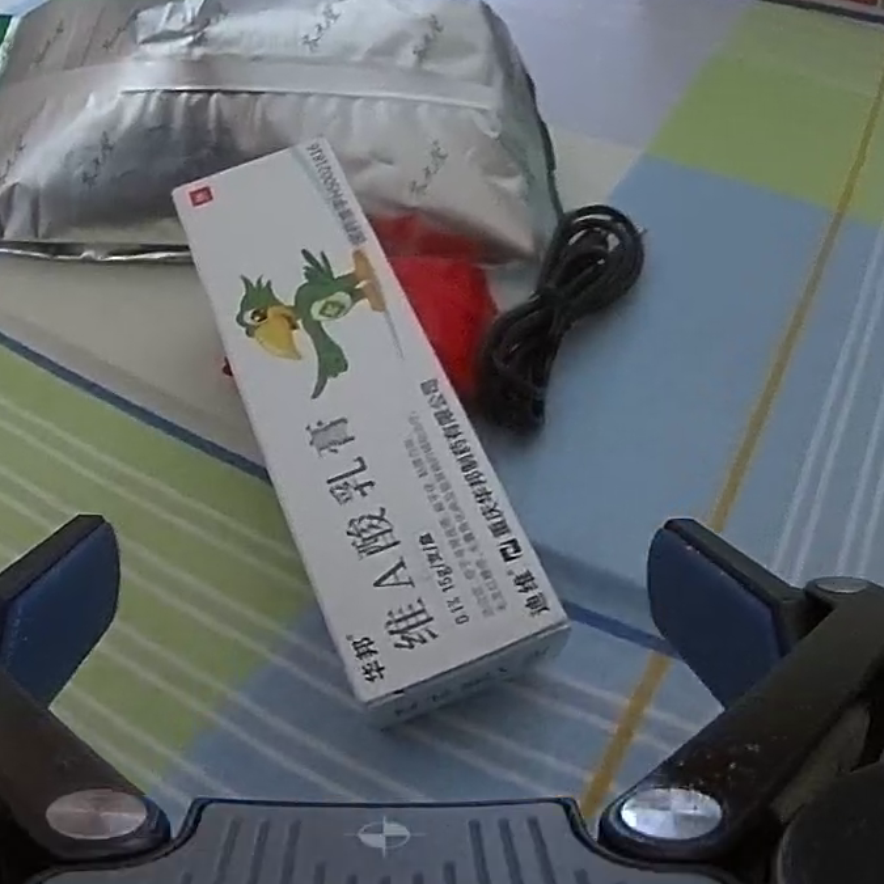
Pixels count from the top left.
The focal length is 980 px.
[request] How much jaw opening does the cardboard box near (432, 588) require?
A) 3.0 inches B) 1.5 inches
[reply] B) 1.5 inches
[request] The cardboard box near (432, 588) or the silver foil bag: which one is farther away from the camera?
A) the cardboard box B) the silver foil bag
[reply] B) the silver foil bag
